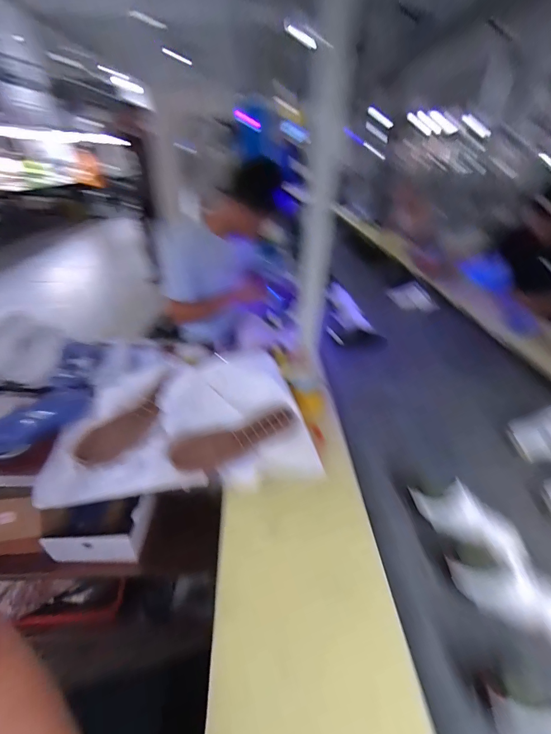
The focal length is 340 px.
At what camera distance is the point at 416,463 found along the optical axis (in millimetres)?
1026

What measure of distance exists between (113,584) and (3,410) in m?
0.593

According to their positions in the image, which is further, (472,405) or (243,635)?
(472,405)

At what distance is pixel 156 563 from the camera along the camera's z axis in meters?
0.799

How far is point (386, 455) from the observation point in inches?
41.99

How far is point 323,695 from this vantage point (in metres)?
0.548

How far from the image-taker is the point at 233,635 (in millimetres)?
619

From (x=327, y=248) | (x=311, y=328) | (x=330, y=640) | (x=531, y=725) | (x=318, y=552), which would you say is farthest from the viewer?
(x=327, y=248)

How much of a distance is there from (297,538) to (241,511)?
0.426 ft

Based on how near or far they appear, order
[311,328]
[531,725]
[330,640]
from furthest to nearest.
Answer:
[311,328] → [330,640] → [531,725]

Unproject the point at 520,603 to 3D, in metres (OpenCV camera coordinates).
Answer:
(0.372, 0.358, 0.518)

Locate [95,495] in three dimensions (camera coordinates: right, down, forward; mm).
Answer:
(-332, 238, 630)

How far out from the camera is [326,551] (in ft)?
2.283

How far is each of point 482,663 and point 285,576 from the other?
0.336m

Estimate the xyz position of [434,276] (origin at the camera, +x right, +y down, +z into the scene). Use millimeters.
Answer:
(897, -509, 1923)

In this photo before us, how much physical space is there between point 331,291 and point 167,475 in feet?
3.563

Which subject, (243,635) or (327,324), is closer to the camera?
(243,635)

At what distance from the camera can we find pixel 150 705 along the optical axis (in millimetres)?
551

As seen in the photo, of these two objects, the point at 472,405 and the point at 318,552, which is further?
the point at 472,405

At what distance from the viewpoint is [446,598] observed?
57.3 cm

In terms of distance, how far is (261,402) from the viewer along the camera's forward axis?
793 millimetres

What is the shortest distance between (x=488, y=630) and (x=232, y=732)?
42.4 cm

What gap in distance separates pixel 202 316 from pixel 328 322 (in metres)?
0.496
